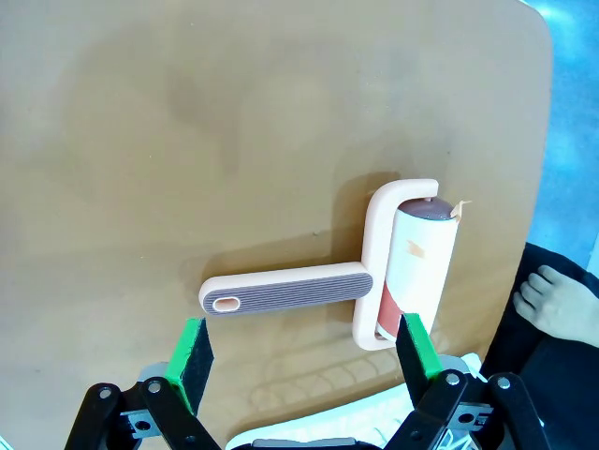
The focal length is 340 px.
Query: Quick one: depth of the lint roller at pixel column 374, row 276? Tell me briefly.
Result: The camera is separated from the lint roller at pixel column 374, row 276 by 21.7 cm.
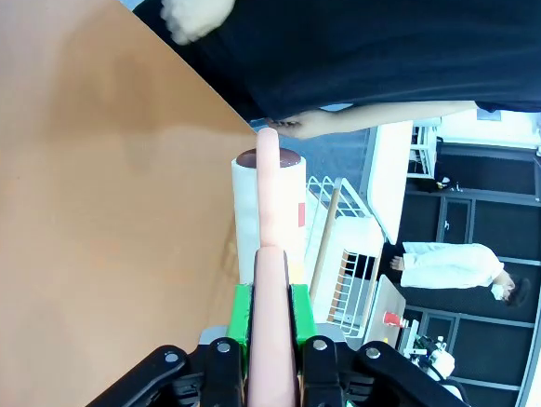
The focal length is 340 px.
Query: Quick one: depth of the table at pixel column 64, row 171? Tell me briefly.
Result: The camera is separated from the table at pixel column 64, row 171 by 32.3 cm.
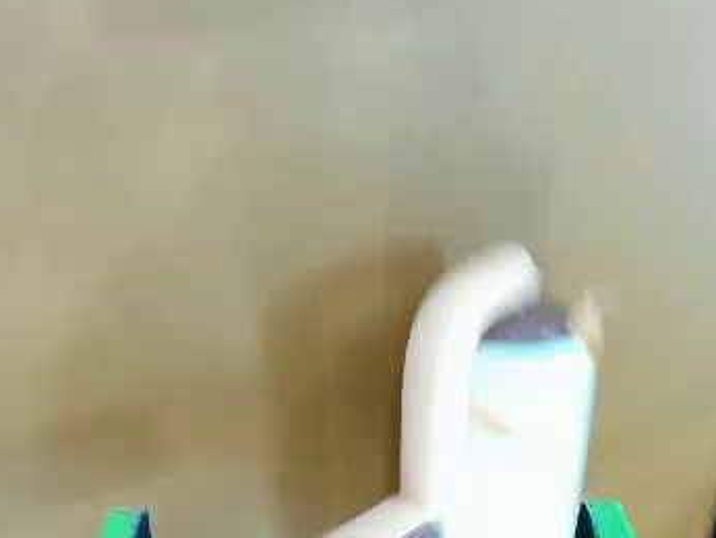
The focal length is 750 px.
Query: Quick one: depth of the table at pixel column 67, row 183? Tell me briefly.
Result: The camera is separated from the table at pixel column 67, row 183 by 15.3 cm.
